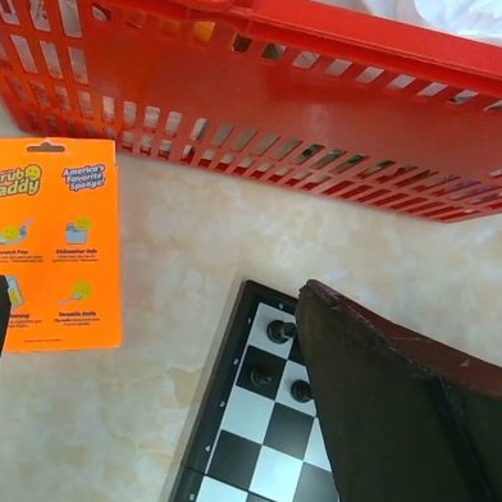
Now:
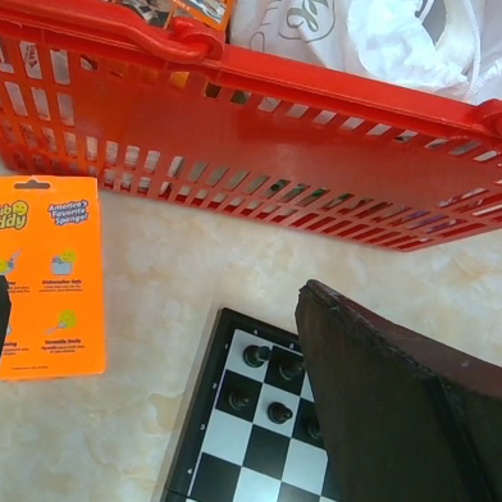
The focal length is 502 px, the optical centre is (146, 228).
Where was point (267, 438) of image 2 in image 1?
[289, 417]
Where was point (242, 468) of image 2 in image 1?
[263, 446]
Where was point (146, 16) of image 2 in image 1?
out of view
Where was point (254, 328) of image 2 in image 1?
[279, 302]
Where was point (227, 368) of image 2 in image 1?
[249, 343]
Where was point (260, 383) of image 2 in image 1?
[284, 360]
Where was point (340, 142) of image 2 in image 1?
[383, 104]
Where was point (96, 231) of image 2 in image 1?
[113, 197]
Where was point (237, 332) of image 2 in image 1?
[261, 306]
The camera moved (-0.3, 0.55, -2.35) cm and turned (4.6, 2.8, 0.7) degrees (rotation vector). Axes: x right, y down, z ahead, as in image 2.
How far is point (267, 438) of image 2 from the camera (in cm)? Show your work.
Match in image 1: (289, 417)
Lens distortion: small
Corrected for the turn = (289, 417) rotated by (-4.6, -2.8, -0.7) degrees = (270, 460)
Parallax in y = 460 - 438 = 22 px
Pixels from centre = 460 - 228 = 232 px
Depth = (focal length · move down - pixels from centre · move ahead) / parallax = (502 · 0.55 - 232 · (-2.35)) / 22 = (276.1 - (-545.2)) / 22 = 821.3 / 22 = 37.3 cm
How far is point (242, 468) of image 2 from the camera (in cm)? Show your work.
Match in image 1: (263, 446)
Lens distortion: small
Corrected for the turn = (263, 446) rotated by (-4.6, -2.8, -0.7) degrees = (244, 492)
Parallax in y = 492 - 468 = 24 px
Pixels from centre = 492 - 228 = 264 px
Depth = (focal length · move down - pixels from centre · move ahead) / parallax = (502 · 0.55 - 264 · (-2.35)) / 24 = (276.1 - (-620.4)) / 24 = 896.5 / 24 = 37.4 cm
